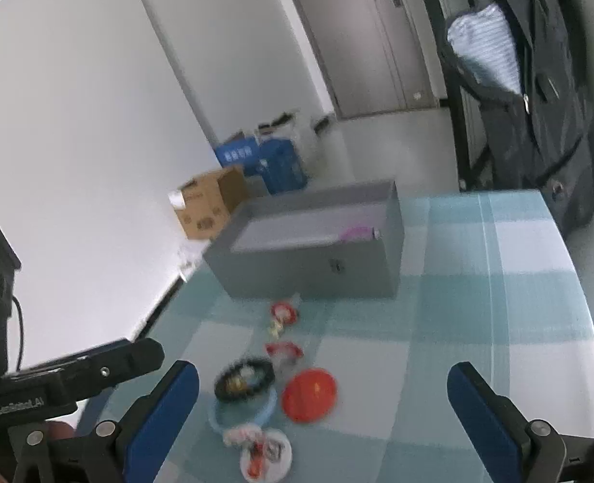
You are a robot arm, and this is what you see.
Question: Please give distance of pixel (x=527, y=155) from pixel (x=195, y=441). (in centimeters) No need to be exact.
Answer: 50

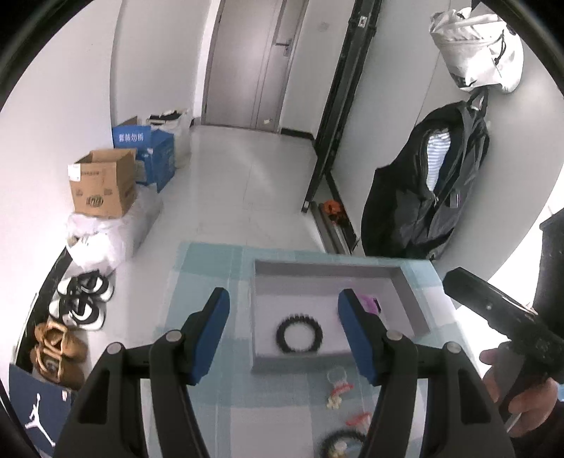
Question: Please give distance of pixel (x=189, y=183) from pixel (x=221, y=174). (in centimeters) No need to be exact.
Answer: 23

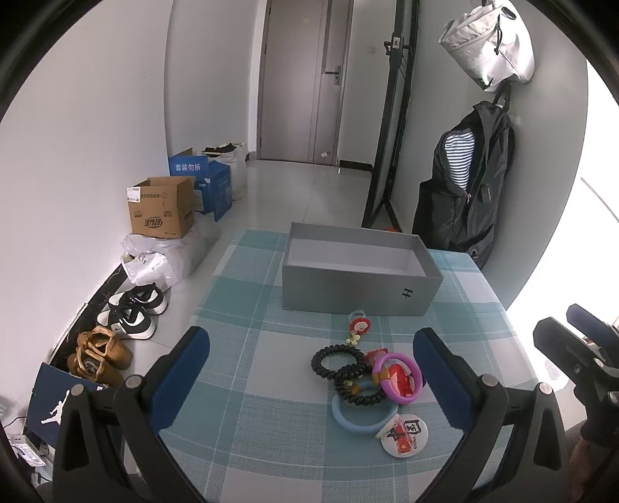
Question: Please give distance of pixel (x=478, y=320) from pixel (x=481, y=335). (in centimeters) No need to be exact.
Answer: 3

